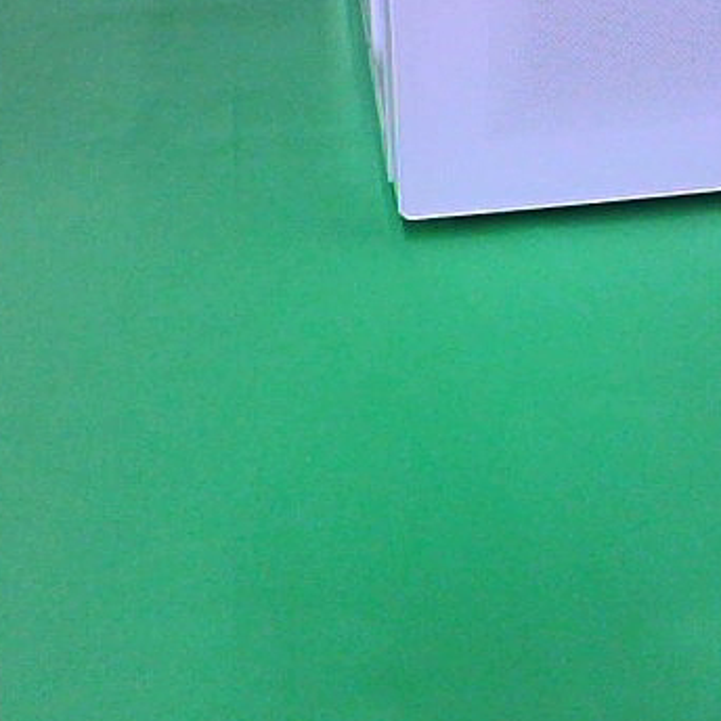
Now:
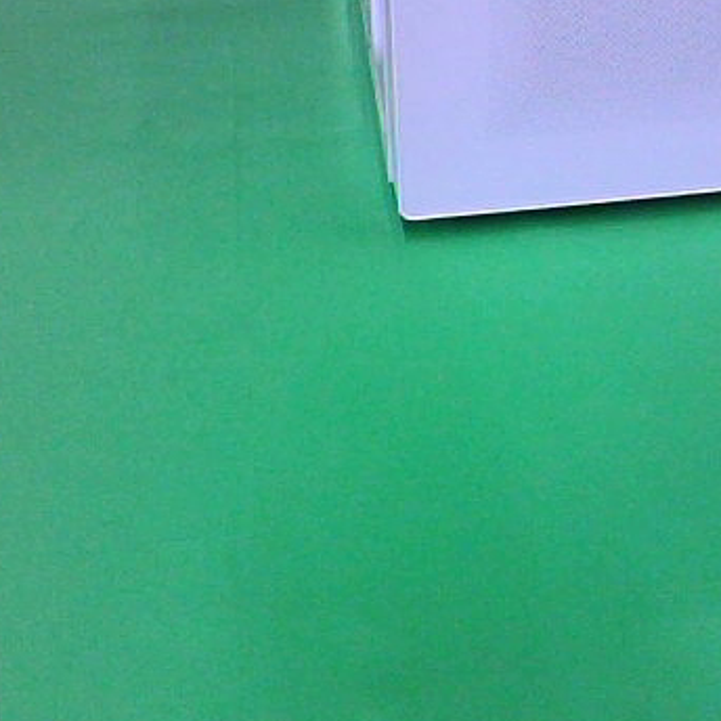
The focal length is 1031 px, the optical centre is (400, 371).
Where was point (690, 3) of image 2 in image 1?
[690, 1]
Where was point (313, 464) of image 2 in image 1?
[312, 463]
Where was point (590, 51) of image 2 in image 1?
[589, 50]
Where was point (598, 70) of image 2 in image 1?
[598, 69]
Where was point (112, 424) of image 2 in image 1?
[110, 423]
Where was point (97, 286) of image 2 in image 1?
[96, 285]
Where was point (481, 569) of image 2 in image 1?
[480, 568]
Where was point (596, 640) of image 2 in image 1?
[595, 639]
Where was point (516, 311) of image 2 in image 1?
[516, 310]
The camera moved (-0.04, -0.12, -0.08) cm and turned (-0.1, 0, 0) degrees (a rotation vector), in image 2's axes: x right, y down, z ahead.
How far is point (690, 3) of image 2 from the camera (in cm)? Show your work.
Match in image 1: (690, 1)
Lens distortion: small
Without the rotation = (690, 1) rotated by (0.1, 0, 0) degrees = (690, -1)
Disparity in y = -1 − 3 = -4 px, too small to triangulate
Depth ≈ 45.9 cm
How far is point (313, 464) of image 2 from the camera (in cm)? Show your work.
Match in image 1: (312, 463)
Lens distortion: small
Without the rotation = (312, 463) rotated by (0.1, 0, 0) degrees = (312, 461)
Disparity in y = 461 − 464 = -3 px, too small to triangulate
Depth ≈ 45.4 cm
